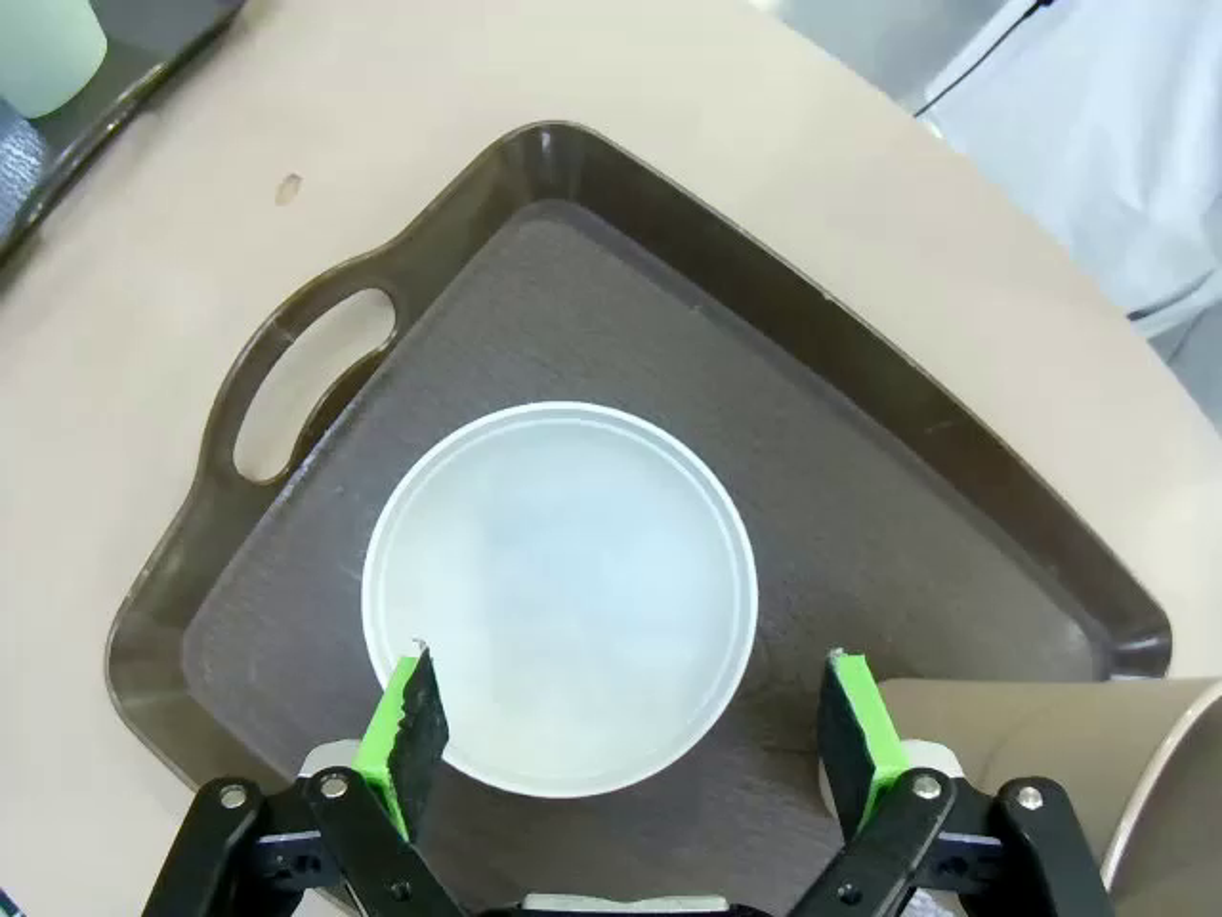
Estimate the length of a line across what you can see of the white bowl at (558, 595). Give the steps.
Real size ~ 11.6 cm
Edge pixels: (432, 447), (693, 746)
Apparent size = sqrt((693 - 432)**2 + (746 - 447)**2) = 397 px
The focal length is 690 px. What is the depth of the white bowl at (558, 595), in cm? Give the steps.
Distance from the camera = focal length * real size / apparent size = 690 * 11.6 / 397 = 20.2 cm
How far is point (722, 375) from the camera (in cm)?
26.5
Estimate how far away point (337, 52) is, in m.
0.271
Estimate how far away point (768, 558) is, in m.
0.257
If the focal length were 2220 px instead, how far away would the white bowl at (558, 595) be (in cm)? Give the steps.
Distance from the camera = focal length * real size / apparent size = 2220 * 11.6 / 397 = 64.9 cm
